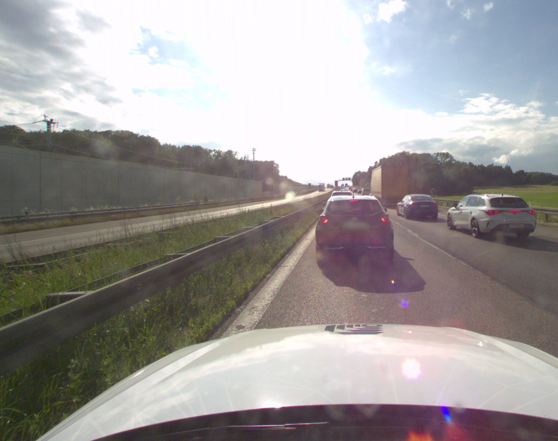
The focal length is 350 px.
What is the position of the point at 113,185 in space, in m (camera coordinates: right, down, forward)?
(-17.23, -3.95, 42.32)

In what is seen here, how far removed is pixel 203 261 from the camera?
5.69m

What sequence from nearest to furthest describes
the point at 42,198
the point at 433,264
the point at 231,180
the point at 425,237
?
the point at 433,264 < the point at 425,237 < the point at 42,198 < the point at 231,180

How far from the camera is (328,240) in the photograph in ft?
24.8

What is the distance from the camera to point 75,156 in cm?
3685

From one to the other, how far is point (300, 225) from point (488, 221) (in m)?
7.08

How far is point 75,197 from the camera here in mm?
37171

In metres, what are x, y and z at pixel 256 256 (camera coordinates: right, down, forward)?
(-0.38, 0.73, 7.62)

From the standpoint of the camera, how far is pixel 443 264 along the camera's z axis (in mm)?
6921

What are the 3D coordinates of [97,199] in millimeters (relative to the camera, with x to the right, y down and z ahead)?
(-17641, -2245, 39938)

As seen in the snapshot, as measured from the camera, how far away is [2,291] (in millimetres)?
4764

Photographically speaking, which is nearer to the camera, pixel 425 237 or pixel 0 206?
pixel 425 237

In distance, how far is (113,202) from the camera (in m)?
42.4

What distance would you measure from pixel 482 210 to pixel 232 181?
74.2 metres

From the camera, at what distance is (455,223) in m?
12.6

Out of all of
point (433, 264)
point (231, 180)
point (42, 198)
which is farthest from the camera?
point (231, 180)

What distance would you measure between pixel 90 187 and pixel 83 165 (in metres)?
2.26

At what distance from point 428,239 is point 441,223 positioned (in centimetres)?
614

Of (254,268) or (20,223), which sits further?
(20,223)

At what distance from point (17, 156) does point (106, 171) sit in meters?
10.1

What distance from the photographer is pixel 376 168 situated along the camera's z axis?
37.3 metres

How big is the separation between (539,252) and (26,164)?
35773mm
